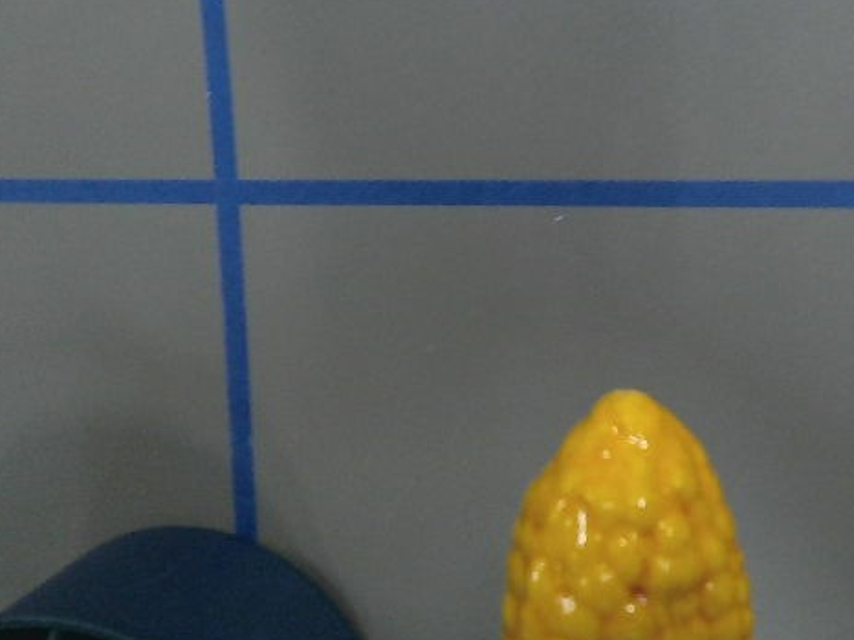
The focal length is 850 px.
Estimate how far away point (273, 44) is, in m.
0.32
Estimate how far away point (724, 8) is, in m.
0.29
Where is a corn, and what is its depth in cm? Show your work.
Position in the image: (631, 549)
Endpoints: (514, 534), (737, 534)
Size in pixels = 737 - 514 = 223 px
Actual size ~ 4.1 cm
Distance = focal length * actual size / size in pixels = 850 * 4.1 / 223 = 15.6 cm
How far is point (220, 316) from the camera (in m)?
0.33
